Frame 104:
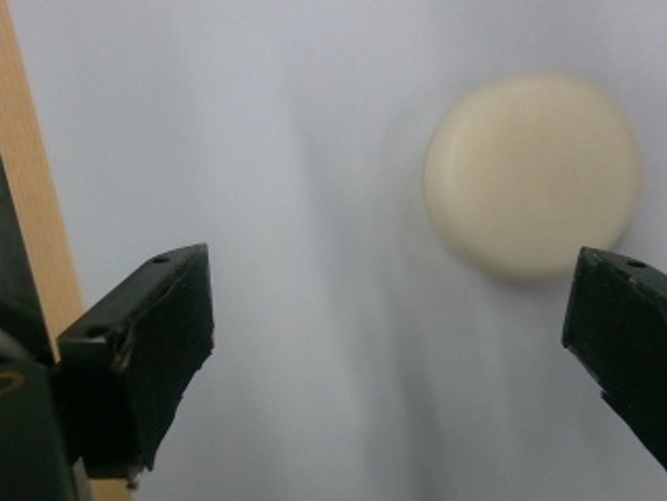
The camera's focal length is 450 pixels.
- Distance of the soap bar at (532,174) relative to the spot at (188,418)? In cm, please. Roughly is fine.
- 16 cm
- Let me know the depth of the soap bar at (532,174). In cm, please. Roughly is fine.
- 13 cm
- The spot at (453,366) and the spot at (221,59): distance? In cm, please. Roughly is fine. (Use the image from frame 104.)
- 15 cm
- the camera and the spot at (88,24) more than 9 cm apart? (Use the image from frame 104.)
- yes
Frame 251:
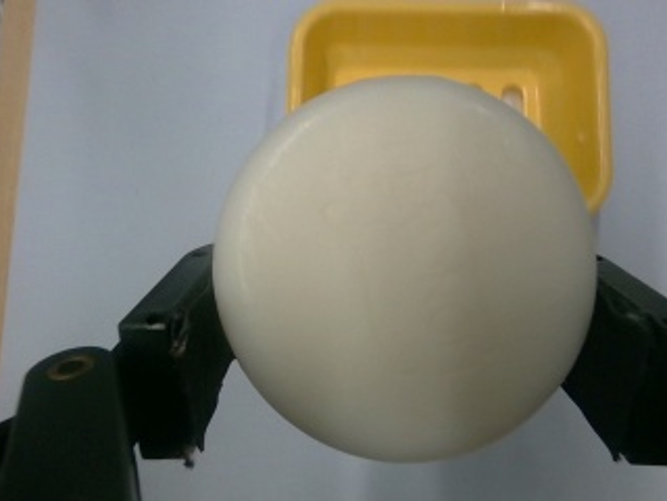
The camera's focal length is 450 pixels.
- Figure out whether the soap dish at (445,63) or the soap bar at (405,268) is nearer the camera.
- the soap bar
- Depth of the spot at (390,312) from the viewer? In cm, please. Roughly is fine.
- 6 cm
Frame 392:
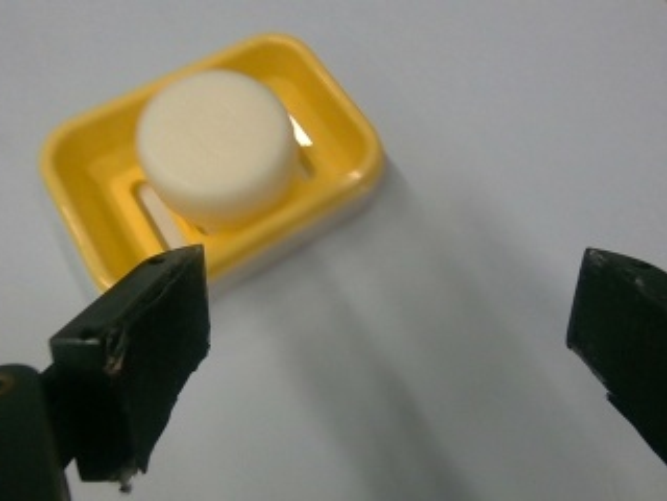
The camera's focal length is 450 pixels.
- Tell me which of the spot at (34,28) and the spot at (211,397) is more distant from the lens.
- the spot at (34,28)
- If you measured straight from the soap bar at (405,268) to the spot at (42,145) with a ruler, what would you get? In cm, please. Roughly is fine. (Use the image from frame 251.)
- 23 cm
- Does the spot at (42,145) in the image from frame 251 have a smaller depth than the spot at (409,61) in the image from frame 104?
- no
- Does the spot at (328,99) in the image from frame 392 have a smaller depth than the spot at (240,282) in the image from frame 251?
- no
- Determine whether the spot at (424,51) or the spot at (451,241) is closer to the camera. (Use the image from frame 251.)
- the spot at (451,241)
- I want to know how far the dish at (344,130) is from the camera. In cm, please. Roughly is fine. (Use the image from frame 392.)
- 21 cm
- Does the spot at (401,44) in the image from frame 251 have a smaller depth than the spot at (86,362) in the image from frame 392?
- no
